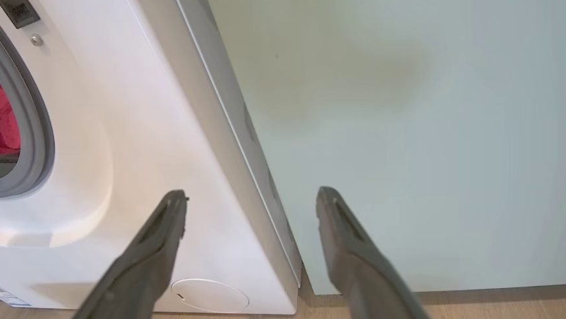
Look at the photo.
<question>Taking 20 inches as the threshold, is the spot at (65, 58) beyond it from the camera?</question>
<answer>No</answer>
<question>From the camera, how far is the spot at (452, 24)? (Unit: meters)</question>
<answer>Approx. 0.190 meters</answer>
